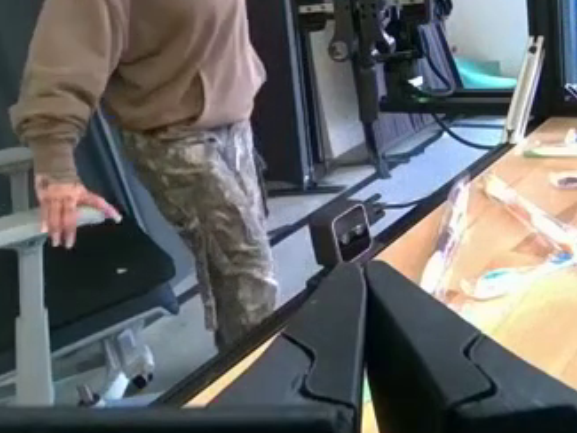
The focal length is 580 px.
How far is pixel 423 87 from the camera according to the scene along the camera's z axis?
0.911 metres

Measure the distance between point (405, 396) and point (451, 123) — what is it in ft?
2.811

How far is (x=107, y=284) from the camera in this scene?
0.998 metres

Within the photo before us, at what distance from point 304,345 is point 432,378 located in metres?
0.016

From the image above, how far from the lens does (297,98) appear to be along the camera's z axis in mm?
2436

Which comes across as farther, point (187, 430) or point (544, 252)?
point (544, 252)

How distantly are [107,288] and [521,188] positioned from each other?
2.287 feet

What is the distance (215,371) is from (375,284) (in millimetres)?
324

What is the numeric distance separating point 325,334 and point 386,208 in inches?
19.40

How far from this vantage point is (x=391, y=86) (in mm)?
894

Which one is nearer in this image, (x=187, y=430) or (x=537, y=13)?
(x=187, y=430)

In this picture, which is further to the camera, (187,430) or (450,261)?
(450,261)

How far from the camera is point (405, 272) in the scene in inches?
18.28

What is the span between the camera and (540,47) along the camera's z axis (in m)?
0.697

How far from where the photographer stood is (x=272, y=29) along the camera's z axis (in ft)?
7.506

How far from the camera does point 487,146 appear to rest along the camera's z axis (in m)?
0.713

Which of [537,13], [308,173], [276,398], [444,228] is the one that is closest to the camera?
[276,398]

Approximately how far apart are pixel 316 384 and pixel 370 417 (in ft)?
0.918

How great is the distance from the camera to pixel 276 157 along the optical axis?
2629 millimetres

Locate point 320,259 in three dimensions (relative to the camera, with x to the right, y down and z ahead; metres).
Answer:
(0.027, 0.035, 0.478)

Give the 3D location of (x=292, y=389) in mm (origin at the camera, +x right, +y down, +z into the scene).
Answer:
(0, 18, 62)

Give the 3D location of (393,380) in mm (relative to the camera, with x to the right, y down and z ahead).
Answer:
(15, 23, 81)

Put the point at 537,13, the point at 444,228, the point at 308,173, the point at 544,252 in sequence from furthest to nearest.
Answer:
the point at 308,173 > the point at 537,13 > the point at 444,228 > the point at 544,252
